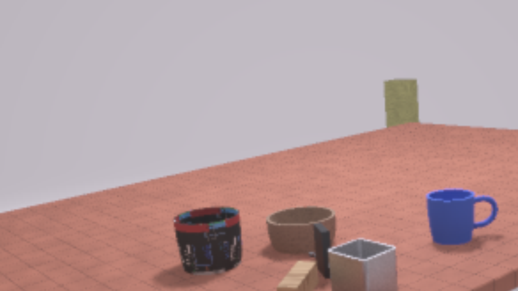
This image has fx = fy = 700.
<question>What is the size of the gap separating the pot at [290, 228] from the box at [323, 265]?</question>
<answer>2.8 inches</answer>
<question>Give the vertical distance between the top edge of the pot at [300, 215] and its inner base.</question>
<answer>1.8 inches</answer>
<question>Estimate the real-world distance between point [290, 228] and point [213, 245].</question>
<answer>5.1 inches</answer>
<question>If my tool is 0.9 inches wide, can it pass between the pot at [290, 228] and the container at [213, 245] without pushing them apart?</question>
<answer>yes</answer>
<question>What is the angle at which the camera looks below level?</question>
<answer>9 degrees</answer>
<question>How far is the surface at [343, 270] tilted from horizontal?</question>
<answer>90 degrees</answer>
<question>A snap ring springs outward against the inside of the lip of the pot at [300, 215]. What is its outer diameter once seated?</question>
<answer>4.2 inches</answer>
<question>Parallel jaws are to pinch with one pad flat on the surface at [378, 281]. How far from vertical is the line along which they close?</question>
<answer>90 degrees</answer>
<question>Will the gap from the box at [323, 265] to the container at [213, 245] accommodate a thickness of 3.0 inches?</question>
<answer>yes</answer>
